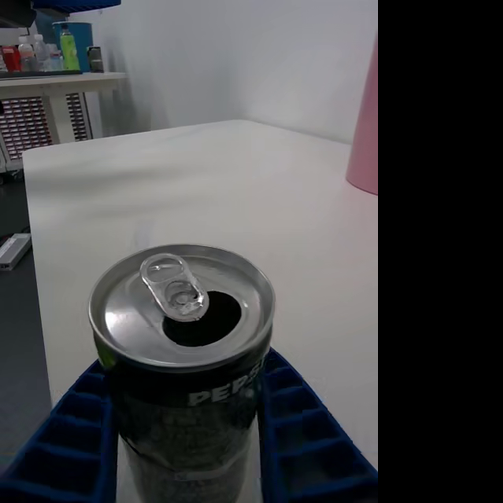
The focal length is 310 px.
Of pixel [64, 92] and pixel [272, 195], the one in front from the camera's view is pixel [272, 195].
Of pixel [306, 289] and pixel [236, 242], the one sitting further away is pixel [236, 242].
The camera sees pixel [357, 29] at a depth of five hundred fifty-two millimetres.
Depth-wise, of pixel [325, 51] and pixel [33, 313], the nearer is pixel [325, 51].
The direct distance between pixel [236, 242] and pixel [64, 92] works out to one thousand three hundred sixty-three millimetres.
